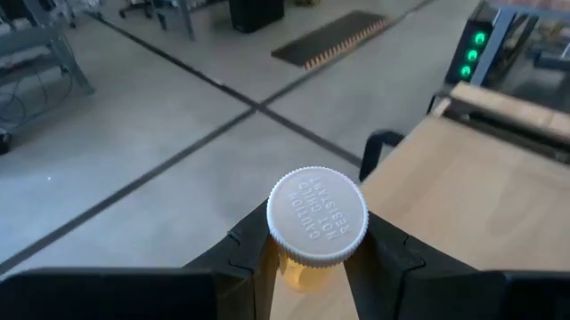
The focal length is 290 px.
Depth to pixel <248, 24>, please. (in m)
approximately 3.07 m
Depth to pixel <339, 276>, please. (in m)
approximately 0.25 m
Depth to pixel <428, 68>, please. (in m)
approximately 2.38 m
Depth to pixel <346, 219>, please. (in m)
approximately 0.08 m
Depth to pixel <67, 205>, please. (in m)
approximately 1.61 m
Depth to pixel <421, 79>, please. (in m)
approximately 2.26 m
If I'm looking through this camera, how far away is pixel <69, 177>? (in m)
approximately 1.76 m
